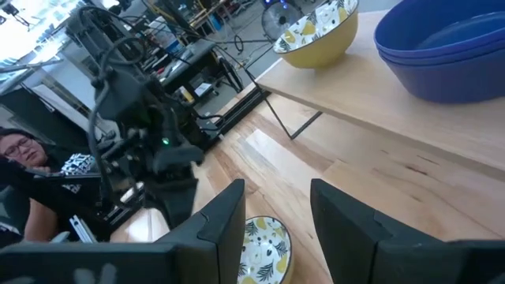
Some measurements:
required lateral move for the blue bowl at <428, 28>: right
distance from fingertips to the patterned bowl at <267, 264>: 28.5 cm
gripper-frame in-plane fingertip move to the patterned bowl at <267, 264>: 0.7 cm right; 22.4 cm down
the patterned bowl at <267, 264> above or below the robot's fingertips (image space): below
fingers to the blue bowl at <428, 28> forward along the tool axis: 16.3 cm
